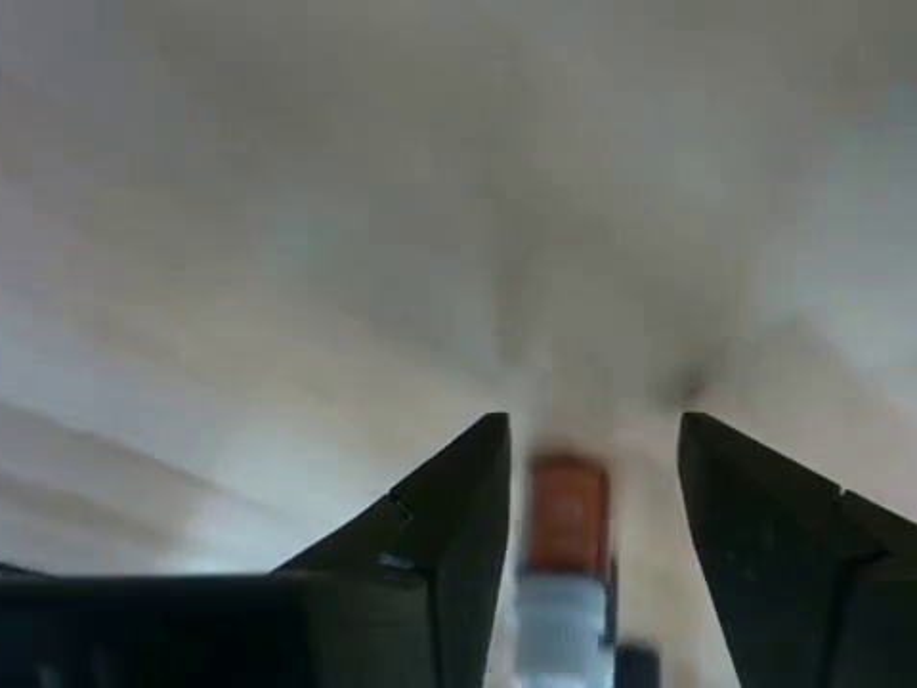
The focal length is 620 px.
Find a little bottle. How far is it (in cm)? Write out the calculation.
Position in the image: (566, 545)
Edge pixels: (518, 568), (610, 568)
Apparent size = 610 − 518 = 92 px
True size ≈ 1.7 cm
Depth = focal length × true size ÷ apparent size = 620 × 1.7 ÷ 92 = 11.5 cm
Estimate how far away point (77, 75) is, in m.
0.07
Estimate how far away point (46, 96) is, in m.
0.07
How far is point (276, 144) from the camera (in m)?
0.07
